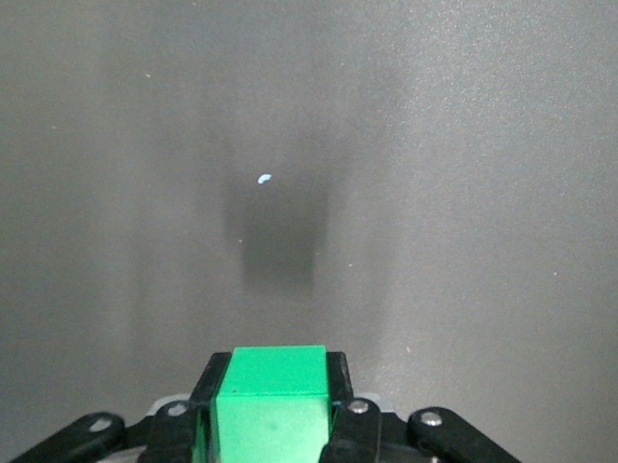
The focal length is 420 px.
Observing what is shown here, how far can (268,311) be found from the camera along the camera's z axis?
0.711 ft

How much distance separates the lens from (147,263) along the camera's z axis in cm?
21.6

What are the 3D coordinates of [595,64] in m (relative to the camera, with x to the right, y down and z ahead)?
(0.127, -0.074, 0.186)

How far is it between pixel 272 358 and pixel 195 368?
9.7 centimetres

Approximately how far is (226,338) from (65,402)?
10.4 centimetres

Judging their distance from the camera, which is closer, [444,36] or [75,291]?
[444,36]

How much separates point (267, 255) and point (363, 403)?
0.349 feet

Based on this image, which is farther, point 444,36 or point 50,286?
point 50,286

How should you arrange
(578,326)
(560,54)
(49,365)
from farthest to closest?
(49,365) > (578,326) > (560,54)

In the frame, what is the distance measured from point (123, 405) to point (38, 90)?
0.172m

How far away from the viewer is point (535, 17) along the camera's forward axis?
18.4cm

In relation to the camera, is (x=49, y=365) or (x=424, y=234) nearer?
(x=424, y=234)

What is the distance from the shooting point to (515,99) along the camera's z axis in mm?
191

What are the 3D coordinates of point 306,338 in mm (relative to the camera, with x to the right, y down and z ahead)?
(-1, 56, 218)

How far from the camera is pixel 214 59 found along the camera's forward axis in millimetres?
195

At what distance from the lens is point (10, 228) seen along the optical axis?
0.216 metres

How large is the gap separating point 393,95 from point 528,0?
0.227 feet

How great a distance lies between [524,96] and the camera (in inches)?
7.50

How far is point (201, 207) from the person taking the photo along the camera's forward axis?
0.209 meters

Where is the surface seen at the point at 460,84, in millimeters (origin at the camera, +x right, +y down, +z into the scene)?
(69, -67, 191)

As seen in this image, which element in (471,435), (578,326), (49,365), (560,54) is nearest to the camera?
(471,435)

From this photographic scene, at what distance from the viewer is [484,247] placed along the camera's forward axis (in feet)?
0.670

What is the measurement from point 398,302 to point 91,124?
0.176 meters
